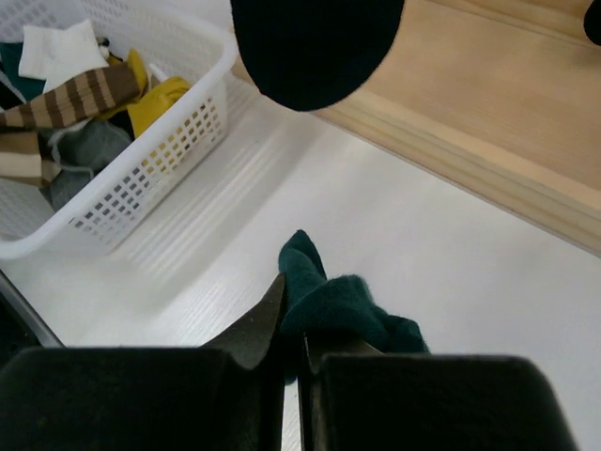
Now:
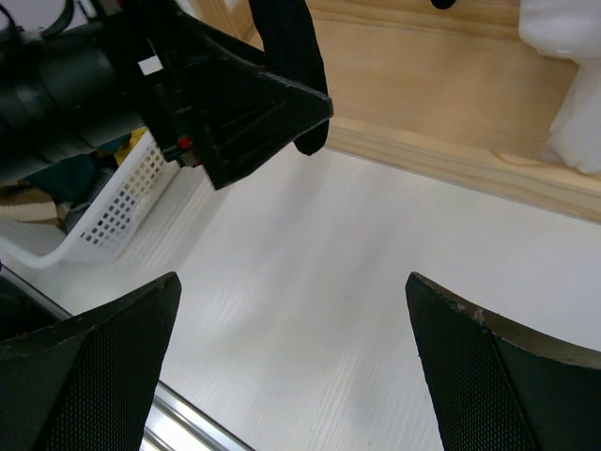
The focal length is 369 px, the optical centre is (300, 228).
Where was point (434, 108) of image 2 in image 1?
[566, 141]
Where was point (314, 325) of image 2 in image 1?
hidden
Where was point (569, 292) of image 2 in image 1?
out of view
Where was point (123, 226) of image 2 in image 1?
[128, 213]
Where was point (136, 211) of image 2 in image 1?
[149, 196]
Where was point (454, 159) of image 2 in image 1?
out of view
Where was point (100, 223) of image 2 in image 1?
[98, 206]
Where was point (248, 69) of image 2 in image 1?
moved
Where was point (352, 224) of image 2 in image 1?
[440, 274]
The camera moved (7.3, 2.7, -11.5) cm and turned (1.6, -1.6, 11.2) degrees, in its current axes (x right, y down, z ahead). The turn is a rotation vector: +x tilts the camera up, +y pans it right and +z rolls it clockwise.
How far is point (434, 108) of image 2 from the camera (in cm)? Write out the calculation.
Same point in image 1: (566, 141)
Lens distortion: small
Without the rotation = (566, 141) rotated by (-1.6, 1.6, -11.2) degrees = (558, 99)
Parallax in x = 558 - 434 = 124 px
Pixels from centre = 558 - 300 = 258 px
Depth = (focal length * move right - pixels from centre * move ahead) / parallax = (369 * 7.3 - 258 * (-11.5)) / 124 = (2693.7 - (-2967)) / 124 = 5660.7 / 124 = 45.7 cm
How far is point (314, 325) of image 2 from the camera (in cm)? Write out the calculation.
Same point in image 1: hidden, so can't triangulate
Depth: about 38.0 cm
